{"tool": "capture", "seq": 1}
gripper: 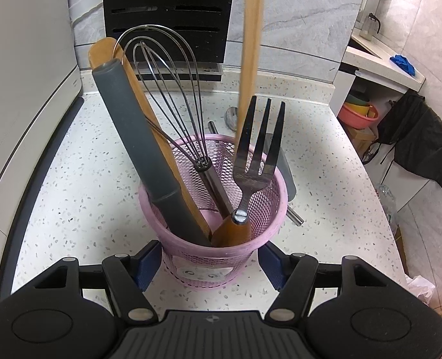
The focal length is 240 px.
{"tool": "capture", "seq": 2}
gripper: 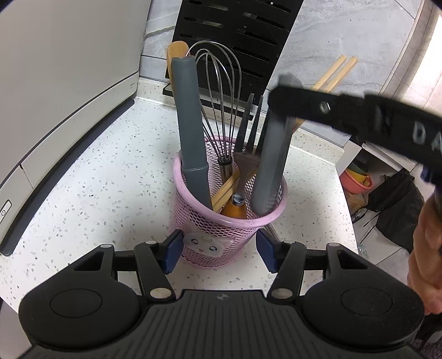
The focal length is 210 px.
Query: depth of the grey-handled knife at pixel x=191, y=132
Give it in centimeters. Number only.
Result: 11.4
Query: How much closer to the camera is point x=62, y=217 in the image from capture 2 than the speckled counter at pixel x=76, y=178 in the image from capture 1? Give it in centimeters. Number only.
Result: 6.7
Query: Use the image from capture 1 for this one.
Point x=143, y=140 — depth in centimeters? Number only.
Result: 10.9
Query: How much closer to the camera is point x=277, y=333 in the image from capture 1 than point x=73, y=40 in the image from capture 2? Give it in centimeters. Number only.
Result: 7.9
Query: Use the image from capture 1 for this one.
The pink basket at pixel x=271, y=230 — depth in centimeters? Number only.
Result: 12.5
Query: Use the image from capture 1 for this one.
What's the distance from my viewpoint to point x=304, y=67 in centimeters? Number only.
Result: 36.3
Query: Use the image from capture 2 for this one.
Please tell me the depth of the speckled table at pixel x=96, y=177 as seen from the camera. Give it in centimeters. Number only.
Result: 22.2
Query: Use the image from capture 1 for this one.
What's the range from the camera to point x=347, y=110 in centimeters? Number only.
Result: 113.0
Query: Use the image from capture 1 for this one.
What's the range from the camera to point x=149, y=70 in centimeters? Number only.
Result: 30.6
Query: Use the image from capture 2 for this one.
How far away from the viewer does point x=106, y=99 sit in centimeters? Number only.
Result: 25.9
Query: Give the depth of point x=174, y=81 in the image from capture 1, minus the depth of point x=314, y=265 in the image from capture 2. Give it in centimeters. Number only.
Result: 26.2
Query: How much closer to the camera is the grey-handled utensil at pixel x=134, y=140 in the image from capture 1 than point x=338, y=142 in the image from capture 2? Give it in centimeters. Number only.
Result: 27.1
